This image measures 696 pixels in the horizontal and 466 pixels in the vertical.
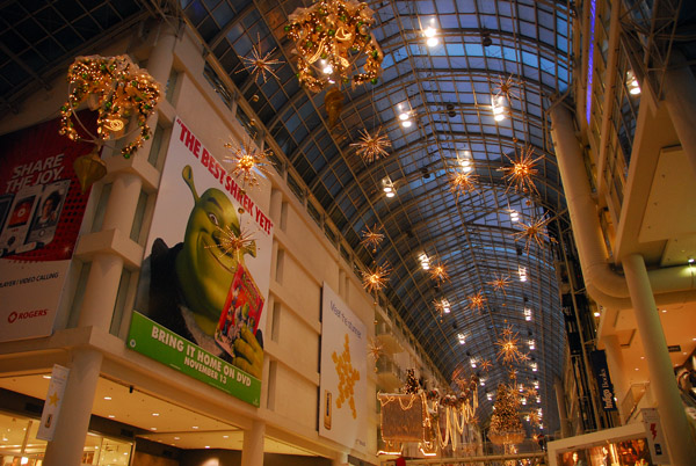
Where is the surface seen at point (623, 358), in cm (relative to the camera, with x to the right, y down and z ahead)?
(1630, 745, 3023)

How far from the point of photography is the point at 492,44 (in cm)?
2673

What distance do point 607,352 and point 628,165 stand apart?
15.8 metres

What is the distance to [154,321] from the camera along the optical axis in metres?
15.6

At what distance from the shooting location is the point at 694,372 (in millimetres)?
24438

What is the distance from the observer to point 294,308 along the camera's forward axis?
26031 mm

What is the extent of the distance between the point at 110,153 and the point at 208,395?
8713 millimetres

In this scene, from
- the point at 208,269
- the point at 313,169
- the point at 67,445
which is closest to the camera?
the point at 67,445

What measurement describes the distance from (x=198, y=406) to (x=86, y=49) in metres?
14.4

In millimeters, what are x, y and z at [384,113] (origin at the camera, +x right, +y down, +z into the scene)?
(2272, -7466, 31781)

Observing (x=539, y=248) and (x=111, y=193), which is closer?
(x=111, y=193)

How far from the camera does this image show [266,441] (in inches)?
954

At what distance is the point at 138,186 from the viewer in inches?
638

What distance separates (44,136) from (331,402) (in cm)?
1916

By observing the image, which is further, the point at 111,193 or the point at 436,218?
the point at 436,218

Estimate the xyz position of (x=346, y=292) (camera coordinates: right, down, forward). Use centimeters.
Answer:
(-12, 416, 3556)

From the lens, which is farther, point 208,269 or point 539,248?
point 539,248

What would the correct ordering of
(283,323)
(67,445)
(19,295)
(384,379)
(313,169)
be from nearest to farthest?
(67,445) → (19,295) → (283,323) → (313,169) → (384,379)

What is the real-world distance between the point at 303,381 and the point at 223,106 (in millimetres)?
13992

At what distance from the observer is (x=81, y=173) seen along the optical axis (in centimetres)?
1280

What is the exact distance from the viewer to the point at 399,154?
34656 millimetres

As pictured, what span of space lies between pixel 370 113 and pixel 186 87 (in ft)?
45.9

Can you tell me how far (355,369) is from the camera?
109ft
